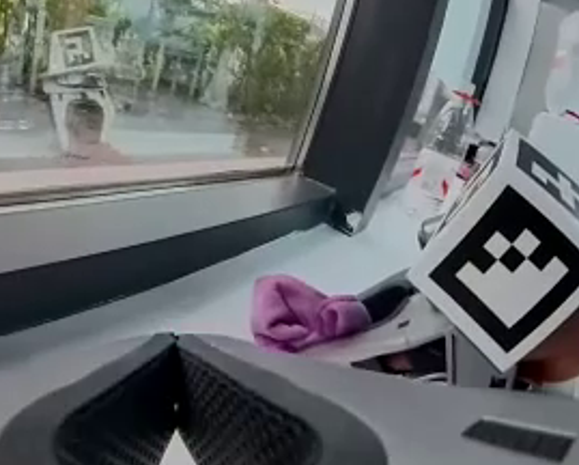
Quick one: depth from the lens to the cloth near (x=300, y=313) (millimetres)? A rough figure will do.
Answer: about 239mm
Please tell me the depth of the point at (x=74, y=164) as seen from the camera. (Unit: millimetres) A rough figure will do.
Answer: about 226mm
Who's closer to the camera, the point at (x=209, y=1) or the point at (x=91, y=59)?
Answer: the point at (x=91, y=59)
